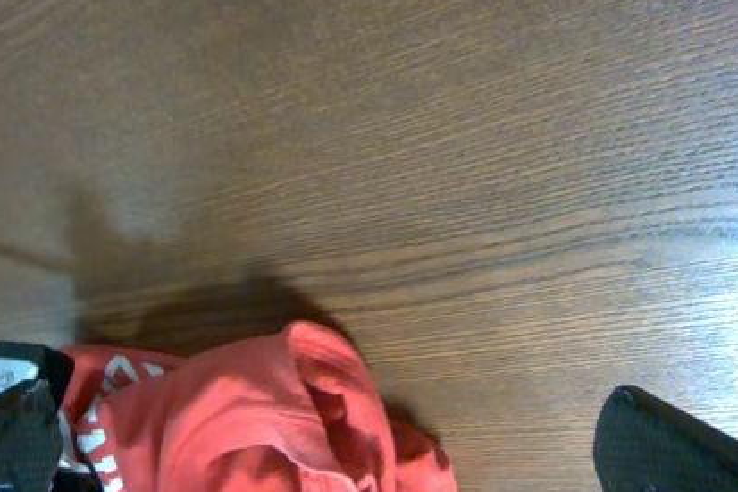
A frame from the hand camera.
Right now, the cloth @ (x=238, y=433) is sixteen centimetres from the gripper tips.
